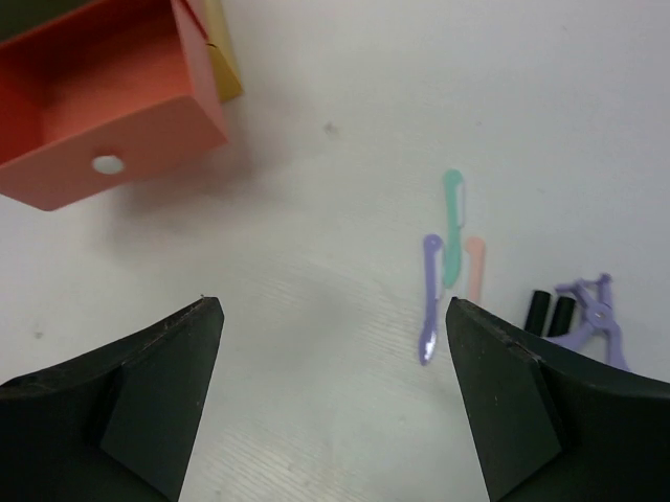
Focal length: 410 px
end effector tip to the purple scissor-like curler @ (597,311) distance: 0.227 m
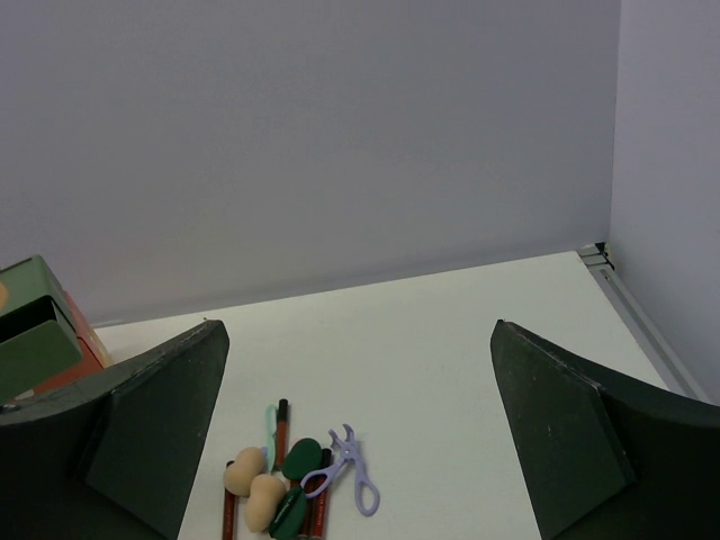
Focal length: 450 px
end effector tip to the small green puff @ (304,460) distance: 0.404 m
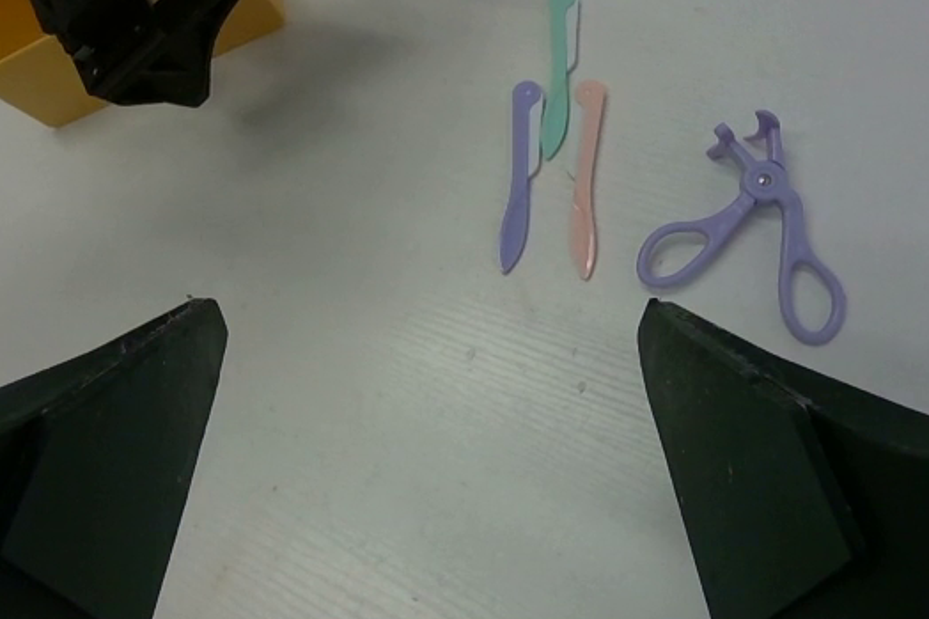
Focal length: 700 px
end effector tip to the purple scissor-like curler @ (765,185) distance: 0.220 m
